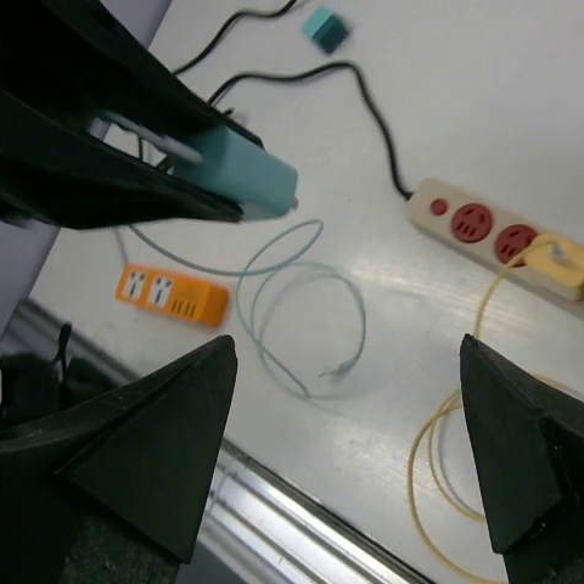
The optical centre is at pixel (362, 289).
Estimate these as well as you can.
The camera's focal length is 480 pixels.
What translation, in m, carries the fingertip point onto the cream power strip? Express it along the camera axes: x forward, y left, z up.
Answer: (0.260, -0.100, 0.073)
